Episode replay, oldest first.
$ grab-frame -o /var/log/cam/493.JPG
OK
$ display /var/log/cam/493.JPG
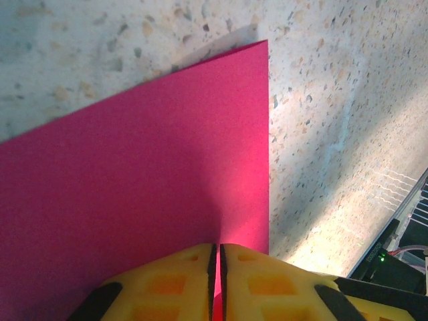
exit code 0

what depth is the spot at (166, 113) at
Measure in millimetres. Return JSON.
{"result_mm": 57}
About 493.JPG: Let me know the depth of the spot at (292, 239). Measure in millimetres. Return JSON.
{"result_mm": 147}
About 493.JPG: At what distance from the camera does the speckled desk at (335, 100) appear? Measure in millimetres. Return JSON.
{"result_mm": 115}
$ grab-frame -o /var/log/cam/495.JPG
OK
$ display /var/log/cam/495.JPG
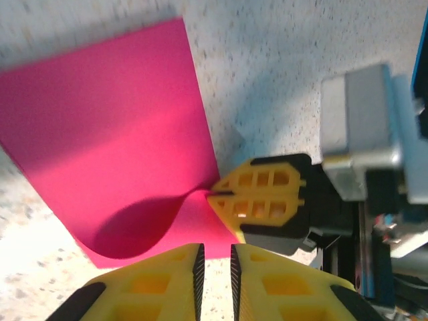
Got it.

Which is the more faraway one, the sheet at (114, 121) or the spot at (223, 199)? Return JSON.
{"result": "spot at (223, 199)"}
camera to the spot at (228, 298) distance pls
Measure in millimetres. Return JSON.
{"result_mm": 240}
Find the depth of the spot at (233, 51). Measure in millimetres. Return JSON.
{"result_mm": 167}
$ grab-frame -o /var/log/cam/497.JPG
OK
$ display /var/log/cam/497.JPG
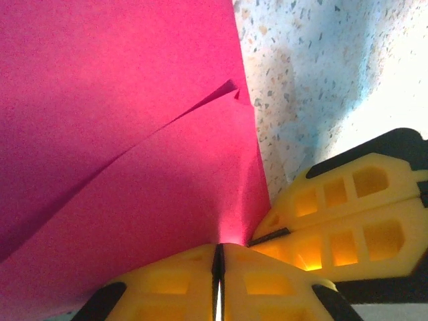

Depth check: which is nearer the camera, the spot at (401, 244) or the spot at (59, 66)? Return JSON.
{"result": "spot at (59, 66)"}
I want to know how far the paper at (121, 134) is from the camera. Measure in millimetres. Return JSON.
{"result_mm": 54}
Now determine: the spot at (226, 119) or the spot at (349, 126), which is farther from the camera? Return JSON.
{"result": "spot at (349, 126)"}
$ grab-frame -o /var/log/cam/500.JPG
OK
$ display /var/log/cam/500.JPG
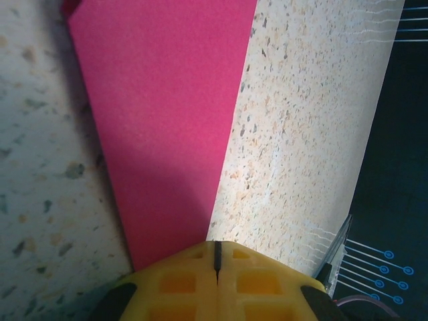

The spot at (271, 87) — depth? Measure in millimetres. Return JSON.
{"result_mm": 109}
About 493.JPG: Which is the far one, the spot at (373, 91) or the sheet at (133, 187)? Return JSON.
{"result": "spot at (373, 91)"}
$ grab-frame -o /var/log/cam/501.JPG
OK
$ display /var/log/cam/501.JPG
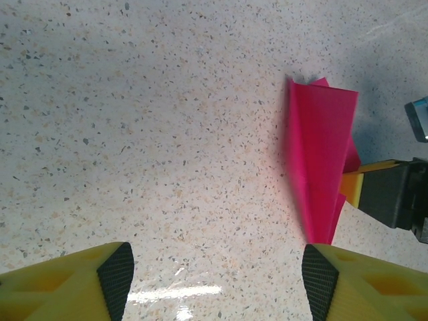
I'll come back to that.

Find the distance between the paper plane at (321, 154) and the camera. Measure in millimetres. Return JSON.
{"result_mm": 252}
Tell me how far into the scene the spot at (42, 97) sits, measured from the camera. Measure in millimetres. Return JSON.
{"result_mm": 164}
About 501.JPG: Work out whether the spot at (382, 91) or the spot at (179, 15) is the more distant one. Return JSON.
{"result": "spot at (382, 91)"}
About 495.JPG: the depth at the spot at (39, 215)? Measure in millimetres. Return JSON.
{"result_mm": 113}
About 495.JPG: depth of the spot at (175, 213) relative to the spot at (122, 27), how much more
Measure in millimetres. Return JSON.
{"result_mm": 47}
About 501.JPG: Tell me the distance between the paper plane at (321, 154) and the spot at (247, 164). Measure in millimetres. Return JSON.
{"result_mm": 76}
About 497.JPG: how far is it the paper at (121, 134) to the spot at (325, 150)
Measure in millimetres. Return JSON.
{"result_mm": 102}
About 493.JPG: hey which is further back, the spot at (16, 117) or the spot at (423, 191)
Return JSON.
{"result": "spot at (423, 191)"}
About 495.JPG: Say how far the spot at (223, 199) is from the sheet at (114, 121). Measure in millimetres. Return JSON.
{"result_mm": 83}
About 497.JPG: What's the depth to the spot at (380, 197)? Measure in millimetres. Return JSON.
{"result_mm": 76}
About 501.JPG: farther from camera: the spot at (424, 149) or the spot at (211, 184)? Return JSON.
{"result": "spot at (424, 149)"}
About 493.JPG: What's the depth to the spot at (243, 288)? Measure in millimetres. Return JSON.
{"result_mm": 60}
